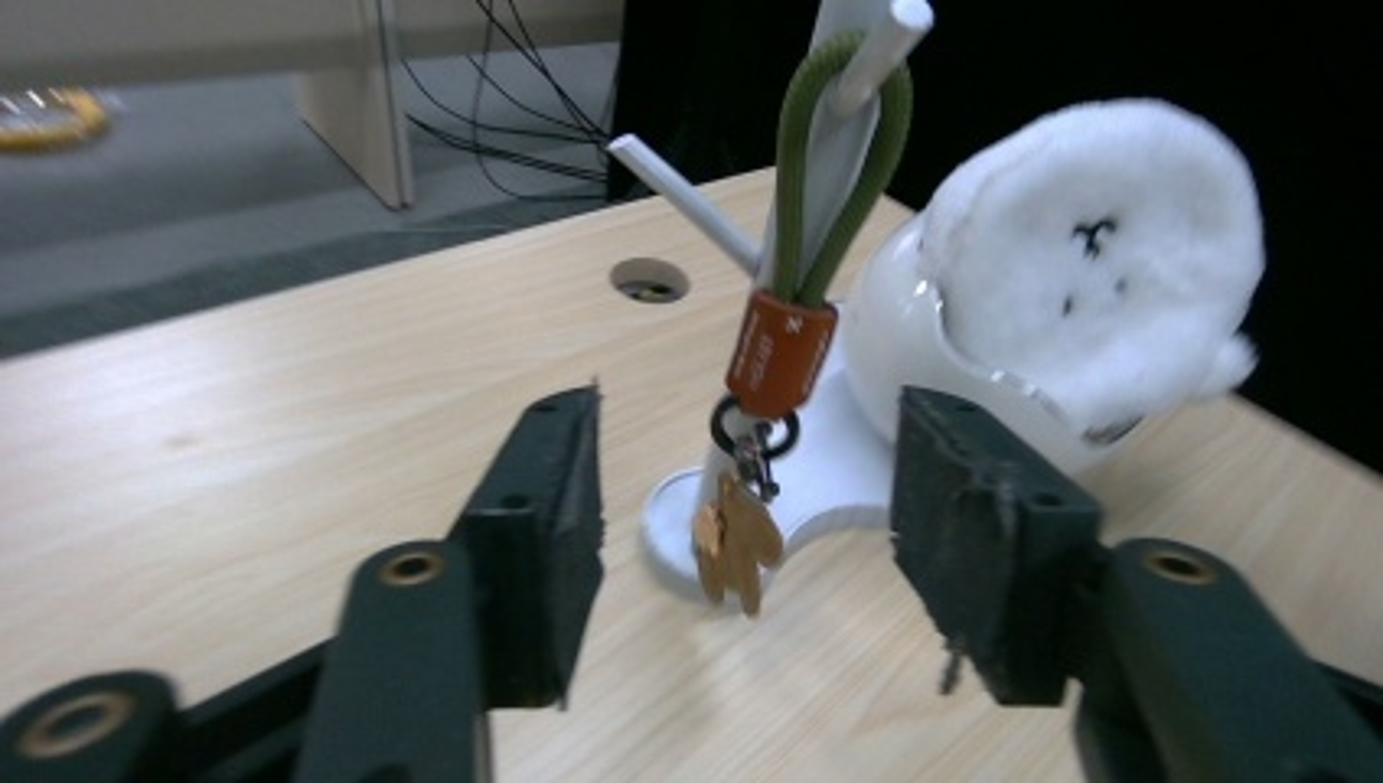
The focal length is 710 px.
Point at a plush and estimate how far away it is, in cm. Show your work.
Pixel: (1091, 252)
Opposite edges: (1050, 116), (1149, 413)
Apparent size = √((1149 − 1050)² + (413 − 116)²) = 313 px
Real size ≈ 12.5 cm
Depth = focal length × real size / apparent size = 710 × 12.5 / 313 = 28.4 cm
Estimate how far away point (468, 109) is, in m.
1.897
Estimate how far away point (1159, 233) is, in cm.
27.9
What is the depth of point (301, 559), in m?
0.256
